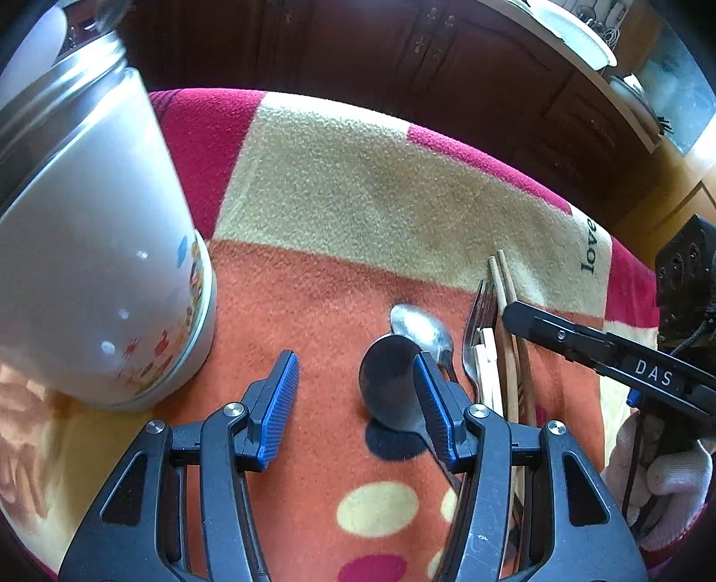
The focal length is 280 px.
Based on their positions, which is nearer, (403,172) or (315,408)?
(315,408)

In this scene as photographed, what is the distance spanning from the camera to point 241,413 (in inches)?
2.95

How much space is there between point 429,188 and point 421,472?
0.162 meters

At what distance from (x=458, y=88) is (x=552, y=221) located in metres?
0.687

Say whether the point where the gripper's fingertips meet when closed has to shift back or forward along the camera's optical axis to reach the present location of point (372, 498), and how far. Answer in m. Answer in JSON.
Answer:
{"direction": "back", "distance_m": 0.025}

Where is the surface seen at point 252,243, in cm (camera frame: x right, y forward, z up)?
(-5.6, 14.4, 2.8)

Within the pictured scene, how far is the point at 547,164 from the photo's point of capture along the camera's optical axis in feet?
2.336

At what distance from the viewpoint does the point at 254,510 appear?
0.298 feet

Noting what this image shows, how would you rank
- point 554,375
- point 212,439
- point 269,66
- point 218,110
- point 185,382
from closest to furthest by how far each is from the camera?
point 212,439
point 185,382
point 218,110
point 554,375
point 269,66

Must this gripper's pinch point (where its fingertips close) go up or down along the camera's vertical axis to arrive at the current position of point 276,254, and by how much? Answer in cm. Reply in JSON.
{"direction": "up", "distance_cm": 5.6}

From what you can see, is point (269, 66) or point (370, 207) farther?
point (269, 66)

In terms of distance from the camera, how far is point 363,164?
0.491 feet

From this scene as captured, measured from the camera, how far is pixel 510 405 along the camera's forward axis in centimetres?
13.1

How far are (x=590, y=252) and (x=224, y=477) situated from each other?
29.6 cm

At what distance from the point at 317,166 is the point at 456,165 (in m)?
0.089

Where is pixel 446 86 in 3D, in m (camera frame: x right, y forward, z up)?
(0.263, 0.591, 0.590)

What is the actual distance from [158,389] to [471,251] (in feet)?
0.617

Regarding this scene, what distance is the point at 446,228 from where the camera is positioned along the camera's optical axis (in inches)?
6.43

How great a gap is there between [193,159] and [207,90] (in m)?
0.058

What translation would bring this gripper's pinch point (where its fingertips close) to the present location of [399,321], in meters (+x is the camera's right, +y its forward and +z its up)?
(0.025, 0.021, 0.019)

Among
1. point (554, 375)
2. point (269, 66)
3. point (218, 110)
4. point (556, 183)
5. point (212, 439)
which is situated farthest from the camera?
point (556, 183)

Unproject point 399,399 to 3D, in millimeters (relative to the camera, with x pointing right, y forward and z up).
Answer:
(22, 124, -51)

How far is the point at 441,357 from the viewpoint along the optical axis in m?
0.143

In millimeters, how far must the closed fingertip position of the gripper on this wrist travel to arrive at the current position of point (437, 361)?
47

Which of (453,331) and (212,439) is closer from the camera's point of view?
(212,439)

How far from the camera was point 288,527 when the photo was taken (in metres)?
0.090

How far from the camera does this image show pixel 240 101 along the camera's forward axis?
132 mm
